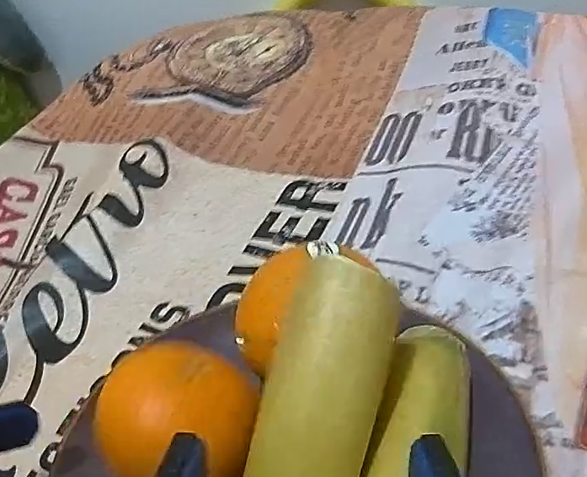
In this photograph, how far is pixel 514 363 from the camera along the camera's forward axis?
0.20 m

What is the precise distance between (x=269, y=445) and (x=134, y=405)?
0.05 m

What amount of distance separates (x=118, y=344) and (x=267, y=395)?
0.443 ft

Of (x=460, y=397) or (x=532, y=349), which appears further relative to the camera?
(x=532, y=349)

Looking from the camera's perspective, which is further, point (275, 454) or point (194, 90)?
point (194, 90)

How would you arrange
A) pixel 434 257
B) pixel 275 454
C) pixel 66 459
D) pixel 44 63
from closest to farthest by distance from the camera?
pixel 275 454
pixel 66 459
pixel 434 257
pixel 44 63

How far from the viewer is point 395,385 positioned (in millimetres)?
171

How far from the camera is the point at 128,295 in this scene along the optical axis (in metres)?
0.30

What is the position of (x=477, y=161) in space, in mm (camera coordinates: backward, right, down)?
(-303, 111, -49)

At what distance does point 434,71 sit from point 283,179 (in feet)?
0.51

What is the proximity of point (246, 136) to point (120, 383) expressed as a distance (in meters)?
0.25

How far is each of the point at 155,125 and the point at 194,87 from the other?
0.165ft

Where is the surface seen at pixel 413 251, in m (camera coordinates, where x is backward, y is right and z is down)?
(-0.269, 0.063, 0.006)

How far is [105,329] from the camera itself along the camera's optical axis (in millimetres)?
277

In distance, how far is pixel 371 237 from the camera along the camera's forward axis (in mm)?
286

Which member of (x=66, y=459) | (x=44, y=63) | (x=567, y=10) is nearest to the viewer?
(x=66, y=459)

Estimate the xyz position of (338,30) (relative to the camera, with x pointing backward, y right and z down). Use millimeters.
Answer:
(-466, 41, -198)

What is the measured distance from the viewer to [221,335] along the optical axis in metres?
0.23

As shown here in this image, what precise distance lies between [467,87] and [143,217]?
0.803 feet

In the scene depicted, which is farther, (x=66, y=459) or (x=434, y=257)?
(x=434, y=257)

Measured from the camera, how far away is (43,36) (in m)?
1.35

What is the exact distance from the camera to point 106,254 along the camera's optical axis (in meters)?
0.32

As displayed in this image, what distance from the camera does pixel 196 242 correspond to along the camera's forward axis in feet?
1.05
